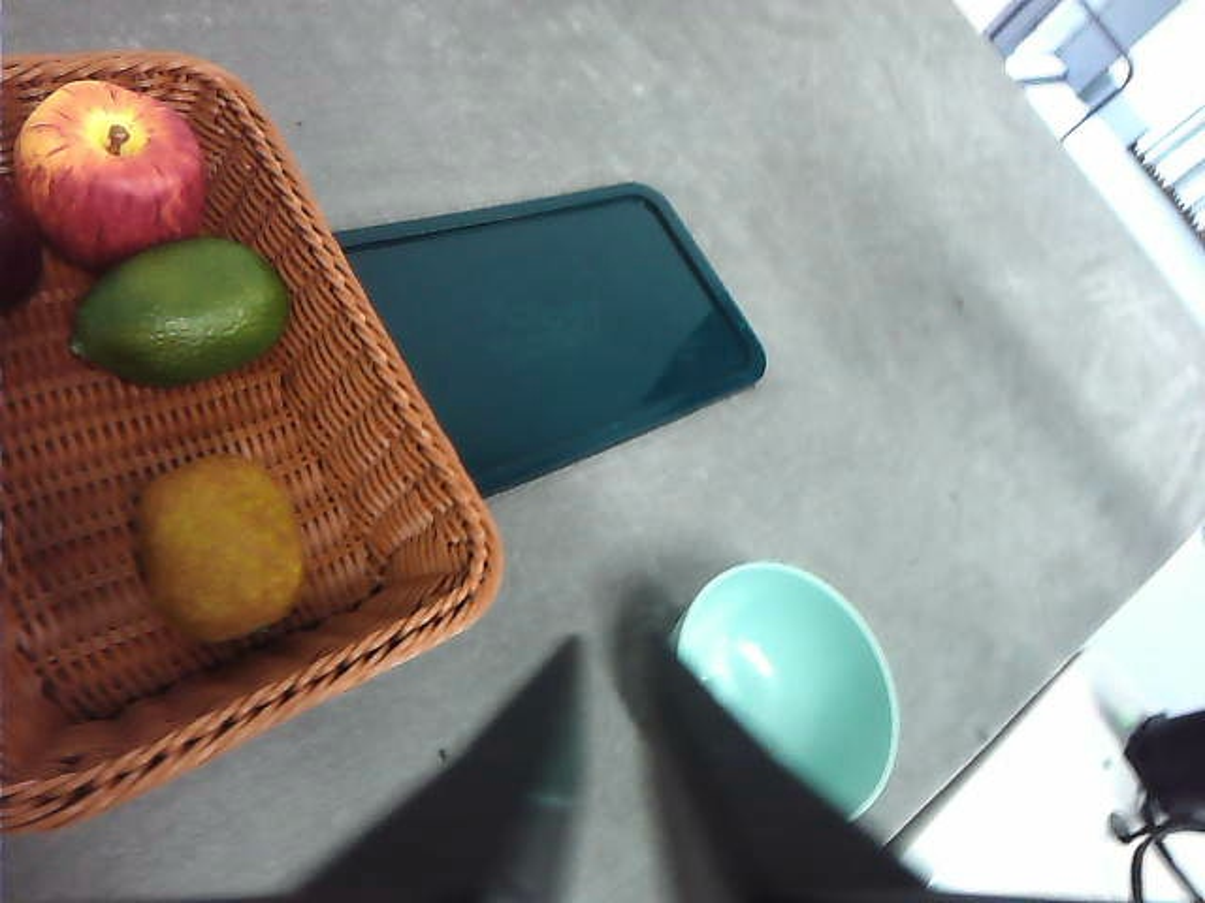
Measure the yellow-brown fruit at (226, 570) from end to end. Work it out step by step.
Actual size ≈ 6.8 cm
Edge pixels: (201, 460), (242, 635)
Size in the image = √((242 − 201)² + (635 − 460)²) = 180 px
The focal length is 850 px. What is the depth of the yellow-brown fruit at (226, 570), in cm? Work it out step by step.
Distance = focal length × actual size / size in the image = 850 × 6.8 / 180 = 32.1 cm
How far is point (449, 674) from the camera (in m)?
0.38
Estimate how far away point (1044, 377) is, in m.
0.72
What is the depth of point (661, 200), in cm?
59.0
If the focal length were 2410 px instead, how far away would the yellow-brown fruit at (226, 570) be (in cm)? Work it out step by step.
Distance = focal length × actual size / size in the image = 2410 × 6.8 / 180 = 91.0 cm
